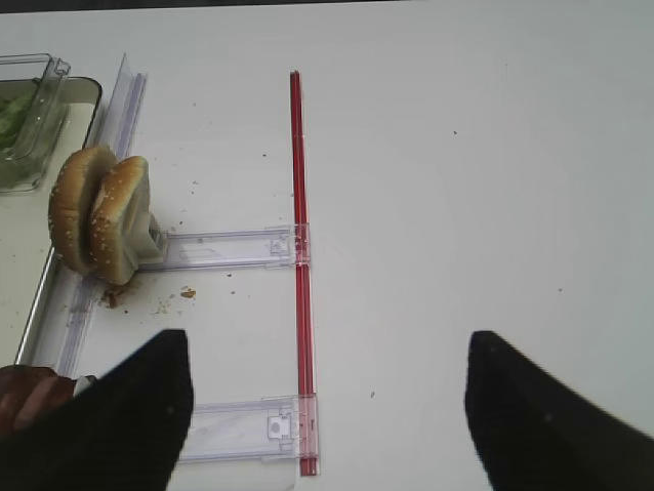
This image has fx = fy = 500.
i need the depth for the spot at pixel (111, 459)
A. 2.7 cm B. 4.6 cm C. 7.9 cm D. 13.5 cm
C

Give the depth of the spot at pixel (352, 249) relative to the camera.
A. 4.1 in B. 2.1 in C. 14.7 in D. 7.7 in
C

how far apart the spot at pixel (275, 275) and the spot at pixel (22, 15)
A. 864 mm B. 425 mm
B

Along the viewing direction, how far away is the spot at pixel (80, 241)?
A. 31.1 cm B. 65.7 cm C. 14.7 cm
A

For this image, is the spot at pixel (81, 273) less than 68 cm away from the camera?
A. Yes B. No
A

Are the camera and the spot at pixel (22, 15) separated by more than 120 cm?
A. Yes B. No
B

